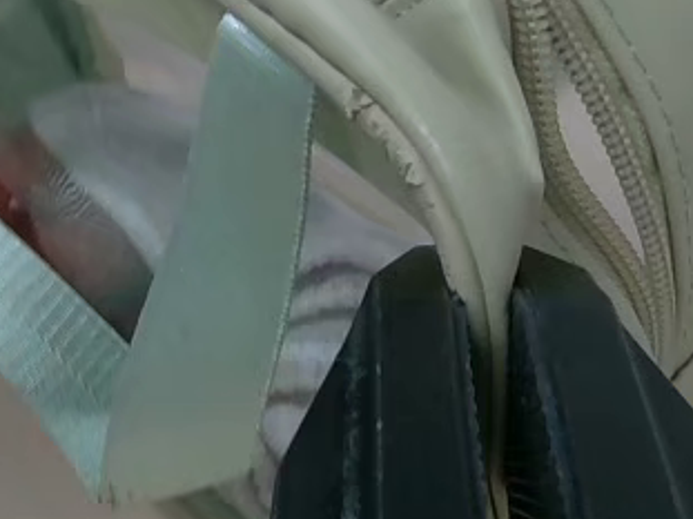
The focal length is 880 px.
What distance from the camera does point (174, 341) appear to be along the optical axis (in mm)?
122

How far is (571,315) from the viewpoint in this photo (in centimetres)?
7.6

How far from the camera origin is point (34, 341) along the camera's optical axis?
17.0cm

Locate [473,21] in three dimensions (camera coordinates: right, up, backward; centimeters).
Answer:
(1.5, 2.7, -9.8)

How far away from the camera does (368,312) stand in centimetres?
7.7

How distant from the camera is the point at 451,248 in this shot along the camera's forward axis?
0.266ft

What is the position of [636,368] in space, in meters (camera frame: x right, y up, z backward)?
(0.023, -0.009, -0.070)

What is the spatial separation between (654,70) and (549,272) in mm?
38

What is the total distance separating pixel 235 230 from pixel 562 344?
0.049m

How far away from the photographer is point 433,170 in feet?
0.269

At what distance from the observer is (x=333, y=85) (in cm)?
9.0

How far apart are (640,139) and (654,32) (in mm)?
14

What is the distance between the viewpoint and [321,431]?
0.069m

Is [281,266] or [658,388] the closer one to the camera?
[658,388]

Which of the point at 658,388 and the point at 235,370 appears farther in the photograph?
the point at 235,370

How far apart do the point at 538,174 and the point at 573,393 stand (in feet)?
0.105

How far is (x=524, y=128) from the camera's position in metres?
0.094

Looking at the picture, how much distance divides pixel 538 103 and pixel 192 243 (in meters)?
0.046

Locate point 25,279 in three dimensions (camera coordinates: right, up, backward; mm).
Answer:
(-65, -4, -180)

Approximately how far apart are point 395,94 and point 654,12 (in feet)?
0.140

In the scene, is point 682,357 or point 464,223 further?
point 682,357
